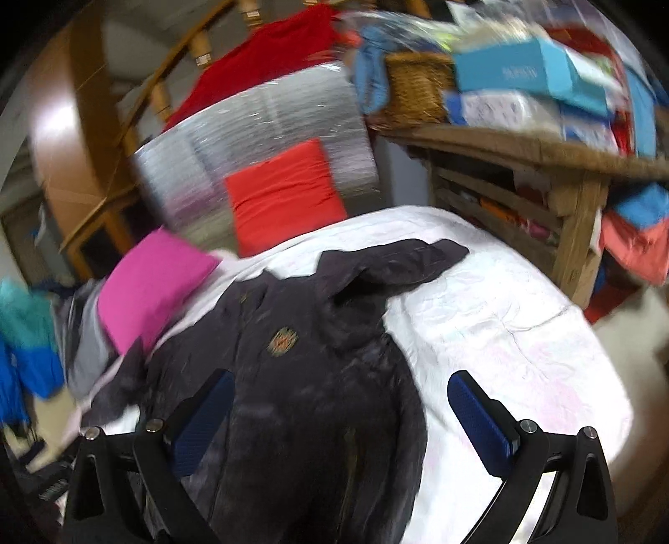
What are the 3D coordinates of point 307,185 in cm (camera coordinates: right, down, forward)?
(-10.8, -37.9, 84.4)

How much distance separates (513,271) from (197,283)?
706 mm

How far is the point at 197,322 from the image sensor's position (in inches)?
20.40

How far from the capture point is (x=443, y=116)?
0.495 meters

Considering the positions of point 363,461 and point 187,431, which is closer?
point 187,431

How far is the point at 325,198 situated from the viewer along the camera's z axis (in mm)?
843

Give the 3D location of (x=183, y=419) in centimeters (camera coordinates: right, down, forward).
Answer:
(-5.5, 4.5, 7.2)

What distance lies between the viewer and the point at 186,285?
0.557 m

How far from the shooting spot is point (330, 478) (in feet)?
0.663

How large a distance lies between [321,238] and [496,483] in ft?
2.201

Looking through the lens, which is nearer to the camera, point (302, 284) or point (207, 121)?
point (302, 284)

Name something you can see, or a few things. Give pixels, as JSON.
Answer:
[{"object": "wooden shelf", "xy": [544, 176]}]

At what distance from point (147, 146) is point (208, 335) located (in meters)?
0.920

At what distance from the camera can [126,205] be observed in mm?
767

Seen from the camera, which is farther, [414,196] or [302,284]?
[414,196]

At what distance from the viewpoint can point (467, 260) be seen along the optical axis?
46.0 centimetres

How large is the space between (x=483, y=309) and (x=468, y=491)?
10.48 inches

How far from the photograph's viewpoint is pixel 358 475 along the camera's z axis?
0.199m
